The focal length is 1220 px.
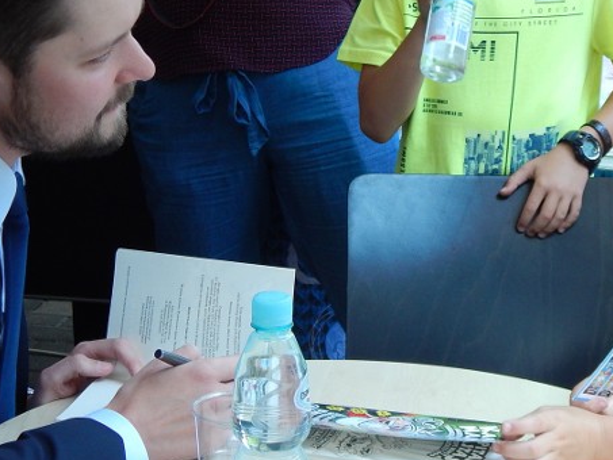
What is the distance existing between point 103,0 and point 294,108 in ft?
2.89

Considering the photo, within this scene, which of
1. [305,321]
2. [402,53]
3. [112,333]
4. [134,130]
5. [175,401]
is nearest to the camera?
[175,401]

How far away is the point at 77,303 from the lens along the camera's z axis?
329 centimetres

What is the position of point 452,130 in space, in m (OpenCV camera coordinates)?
(0.25, -0.17, 2.03)

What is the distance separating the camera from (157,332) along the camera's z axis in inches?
61.5

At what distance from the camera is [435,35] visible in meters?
1.77

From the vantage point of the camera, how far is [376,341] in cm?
193

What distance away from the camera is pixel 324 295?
2.75 metres

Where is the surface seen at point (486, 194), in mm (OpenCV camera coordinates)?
(281, -56, 1888)

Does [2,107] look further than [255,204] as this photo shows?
No

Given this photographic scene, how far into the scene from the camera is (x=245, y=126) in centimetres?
222

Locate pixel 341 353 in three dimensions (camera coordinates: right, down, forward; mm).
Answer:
(84, 294, 2905)

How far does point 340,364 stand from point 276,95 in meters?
0.73

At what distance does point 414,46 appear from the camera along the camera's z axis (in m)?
1.92

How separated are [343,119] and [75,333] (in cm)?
138

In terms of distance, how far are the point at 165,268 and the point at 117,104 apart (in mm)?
221

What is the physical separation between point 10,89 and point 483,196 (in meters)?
0.80

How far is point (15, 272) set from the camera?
5.08ft

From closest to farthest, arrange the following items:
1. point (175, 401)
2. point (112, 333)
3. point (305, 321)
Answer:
point (175, 401) → point (112, 333) → point (305, 321)

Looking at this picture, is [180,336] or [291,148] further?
[291,148]

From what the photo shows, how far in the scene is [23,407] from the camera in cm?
178

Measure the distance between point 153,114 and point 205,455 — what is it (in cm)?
113

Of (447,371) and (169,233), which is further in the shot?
(169,233)
